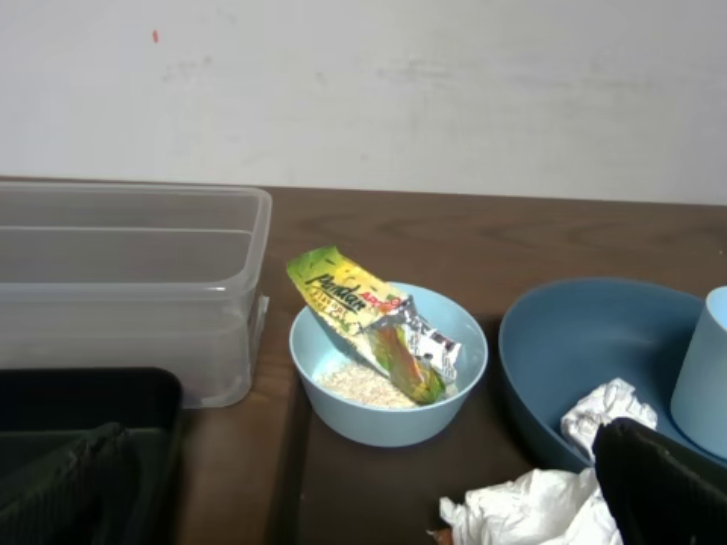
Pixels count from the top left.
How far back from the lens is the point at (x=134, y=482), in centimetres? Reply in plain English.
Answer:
The distance from the camera to the point at (x=134, y=482) is 9.5 centimetres.
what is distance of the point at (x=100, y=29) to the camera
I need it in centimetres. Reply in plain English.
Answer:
The estimated depth of the point at (x=100, y=29) from the camera is 51.4 centimetres.
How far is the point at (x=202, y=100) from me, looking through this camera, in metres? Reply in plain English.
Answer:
From the viewpoint of this photo, the point at (x=202, y=100) is 0.554 metres away.
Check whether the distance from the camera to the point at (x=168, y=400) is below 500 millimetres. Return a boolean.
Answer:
True
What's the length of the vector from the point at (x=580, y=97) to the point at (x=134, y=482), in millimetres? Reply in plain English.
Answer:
The segment joining the point at (x=580, y=97) and the point at (x=134, y=482) has a length of 596 millimetres.
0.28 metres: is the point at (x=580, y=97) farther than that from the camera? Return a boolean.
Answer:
True
